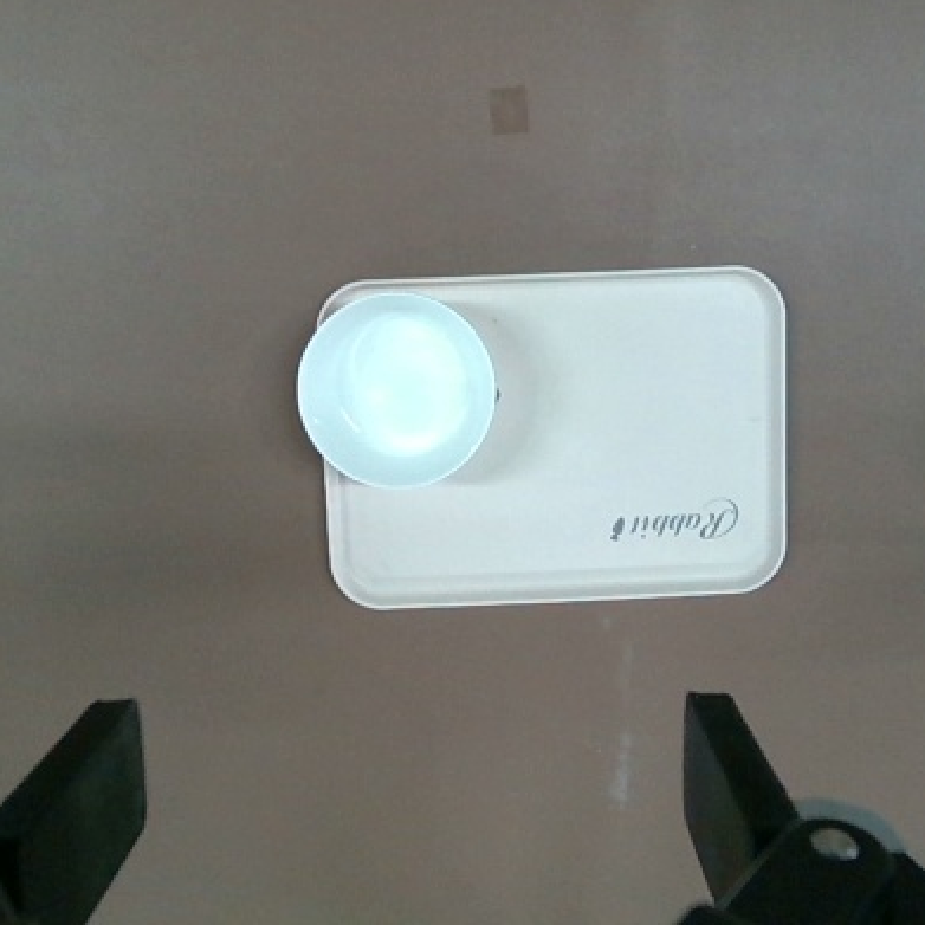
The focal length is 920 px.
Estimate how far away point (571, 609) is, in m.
0.622
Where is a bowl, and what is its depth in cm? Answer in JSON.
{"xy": [398, 374], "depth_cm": 58.6}
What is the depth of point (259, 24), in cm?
57.9
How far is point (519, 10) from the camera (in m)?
0.580
